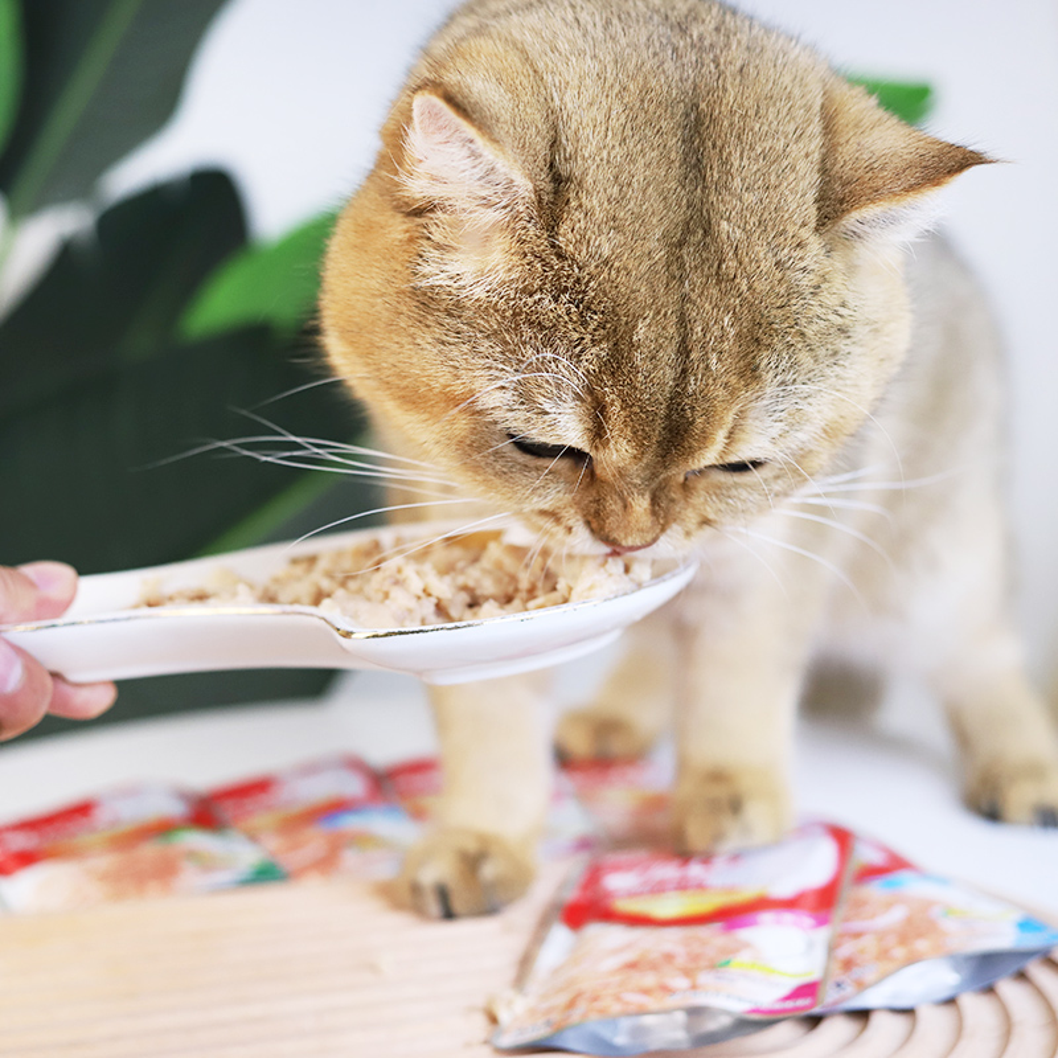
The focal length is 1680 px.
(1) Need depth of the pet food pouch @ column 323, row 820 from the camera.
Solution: The depth of the pet food pouch @ column 323, row 820 is 39.7cm.
